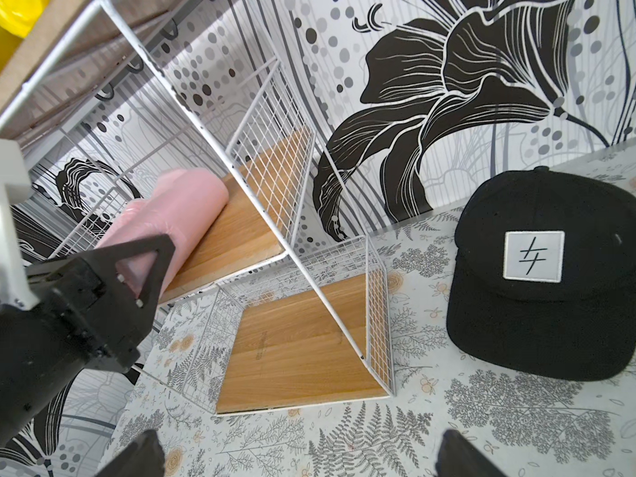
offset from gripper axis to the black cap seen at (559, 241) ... Right by 258 mm; down by 23 mm
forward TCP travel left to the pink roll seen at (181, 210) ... 228 mm
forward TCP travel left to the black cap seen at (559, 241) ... 226 mm
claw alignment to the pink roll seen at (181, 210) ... Left by 118 mm; up by 5 mm
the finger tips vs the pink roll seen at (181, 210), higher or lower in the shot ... Lower
